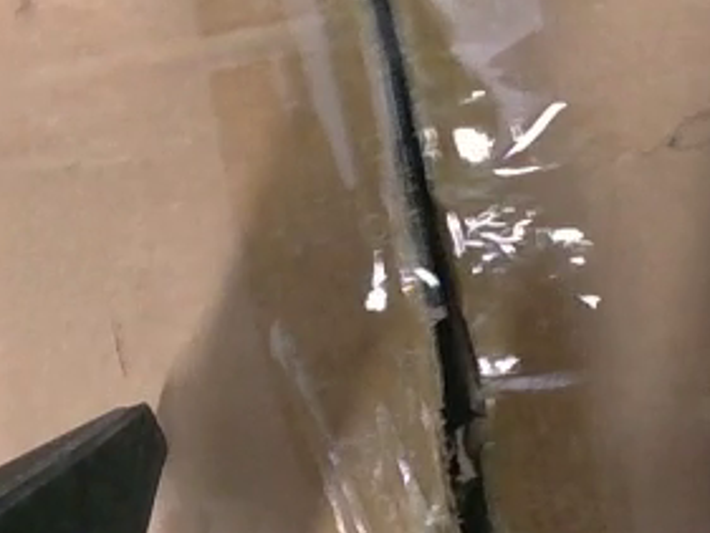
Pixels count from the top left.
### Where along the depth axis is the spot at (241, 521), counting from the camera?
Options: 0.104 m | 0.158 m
0.158 m

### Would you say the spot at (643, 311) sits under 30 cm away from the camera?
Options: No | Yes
Yes

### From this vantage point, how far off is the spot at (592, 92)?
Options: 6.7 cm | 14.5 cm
14.5 cm

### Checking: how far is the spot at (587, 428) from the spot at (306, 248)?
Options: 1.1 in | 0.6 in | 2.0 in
2.0 in

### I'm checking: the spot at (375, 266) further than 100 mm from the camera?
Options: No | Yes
Yes

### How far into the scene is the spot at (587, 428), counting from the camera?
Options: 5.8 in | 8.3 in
5.8 in

